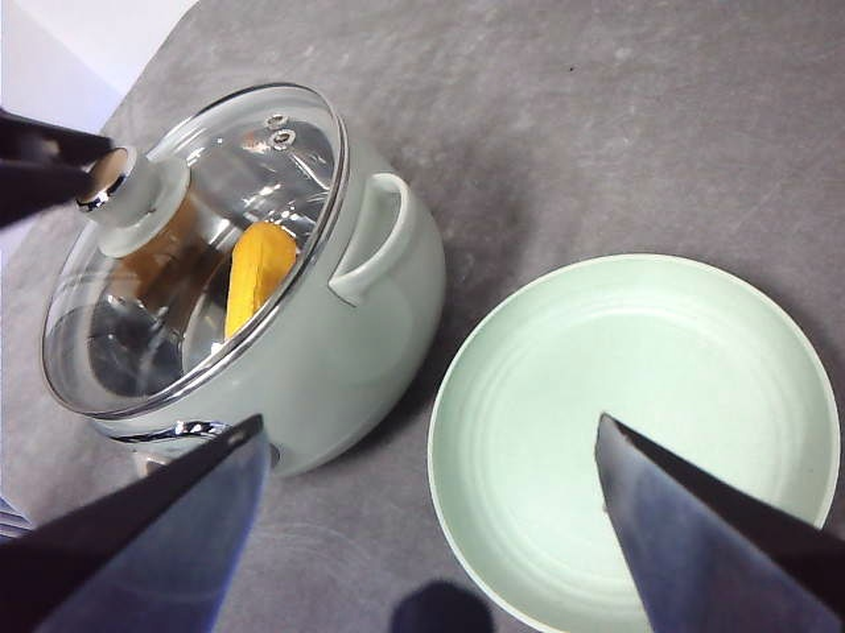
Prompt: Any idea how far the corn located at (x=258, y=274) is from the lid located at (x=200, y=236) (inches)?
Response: 3.0 inches.

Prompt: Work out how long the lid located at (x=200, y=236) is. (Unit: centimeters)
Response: 23.3 centimeters.

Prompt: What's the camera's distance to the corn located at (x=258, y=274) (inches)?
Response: 15.9 inches.

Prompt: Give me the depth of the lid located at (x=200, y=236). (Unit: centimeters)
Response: 44.6 centimeters.

